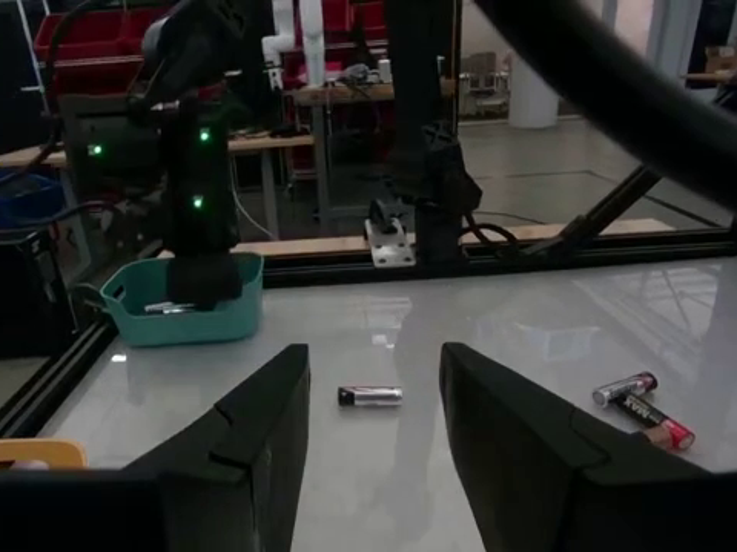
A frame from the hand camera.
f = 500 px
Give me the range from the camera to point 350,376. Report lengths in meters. It's 0.418 meters away.
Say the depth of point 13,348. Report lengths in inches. Roughly 81.7 inches.
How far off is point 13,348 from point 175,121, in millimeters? roughly 2260 millimeters
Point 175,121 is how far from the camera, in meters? About 0.389 meters.
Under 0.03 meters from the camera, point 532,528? Nope.
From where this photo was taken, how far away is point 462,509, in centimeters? Around 29.0 centimeters.
